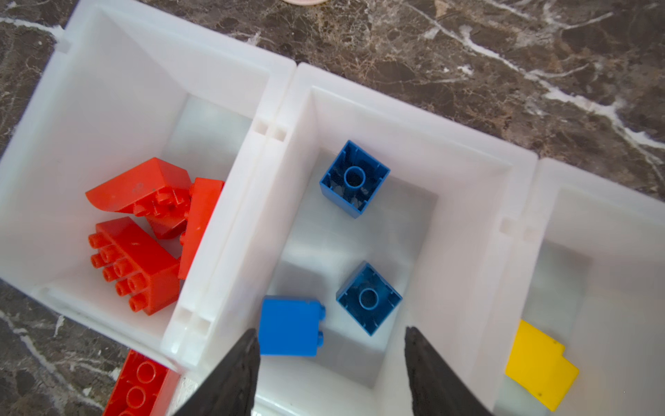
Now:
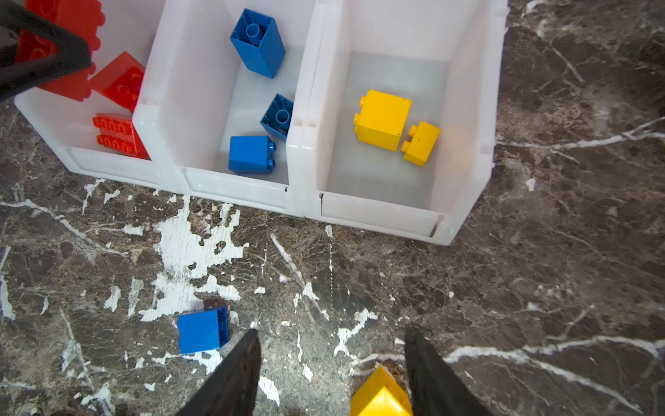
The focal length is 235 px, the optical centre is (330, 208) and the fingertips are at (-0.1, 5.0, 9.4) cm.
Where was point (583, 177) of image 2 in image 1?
out of view
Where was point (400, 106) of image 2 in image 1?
[548, 354]
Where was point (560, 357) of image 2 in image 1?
out of view
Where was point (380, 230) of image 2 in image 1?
out of view
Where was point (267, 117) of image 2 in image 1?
[346, 294]
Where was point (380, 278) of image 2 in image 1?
out of view
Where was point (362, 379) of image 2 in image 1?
out of view
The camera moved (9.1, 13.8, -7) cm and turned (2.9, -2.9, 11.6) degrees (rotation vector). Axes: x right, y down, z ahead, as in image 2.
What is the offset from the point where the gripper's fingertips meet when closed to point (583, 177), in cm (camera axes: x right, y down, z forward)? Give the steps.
Match in image 1: out of view, so can't triangulate
Depth ≈ 20.9 cm
Right of the camera ≈ 22.6 cm
Down from the camera ≈ -2.6 cm
Offset = (right, down, depth) - fingertips = (22.6, -2.6, 20.9) - (-0.1, 5.0, 9.4) = (22.7, -7.6, 11.5) cm
If I closed now, would that point be between the fingertips? no
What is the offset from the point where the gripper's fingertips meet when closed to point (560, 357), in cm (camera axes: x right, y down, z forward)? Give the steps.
Match in image 1: out of view, so can't triangulate
Depth ≈ 19.3 cm
Right of the camera ≈ 19.0 cm
Down from the camera ≈ 11.5 cm
Offset = (right, down, depth) - fingertips = (19.0, 11.5, 19.3) - (-0.1, 5.0, 9.4) = (19.1, 6.5, 9.9) cm
If I closed now, would that point be between the fingertips? no
